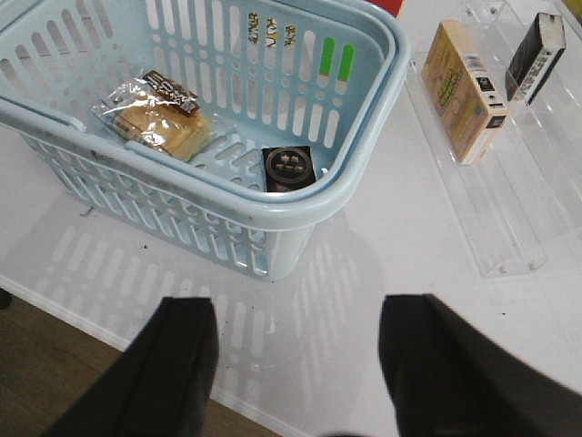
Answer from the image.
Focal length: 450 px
1. Is pixel <55, 277> nearer to the camera than pixel <402, 375>, or the other way round?
[A] pixel <402, 375> [B] pixel <55, 277>
A
2. Is pixel <276, 259> nearer to the camera than pixel <495, 221>, or the other way round?
[A] pixel <276, 259> [B] pixel <495, 221>
A
3. In this picture, how far from the camera is pixel <148, 230>?
[A] 447 millimetres [B] 217 millimetres
A
